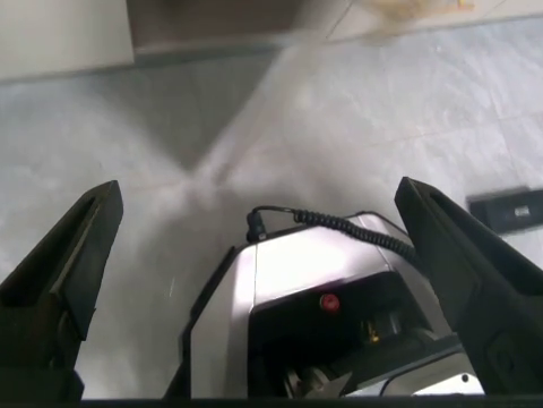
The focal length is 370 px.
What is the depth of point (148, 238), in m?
0.759
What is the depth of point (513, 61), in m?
1.020
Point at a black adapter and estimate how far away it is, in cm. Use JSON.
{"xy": [513, 209], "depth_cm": 88.2}
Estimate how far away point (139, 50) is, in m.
0.661
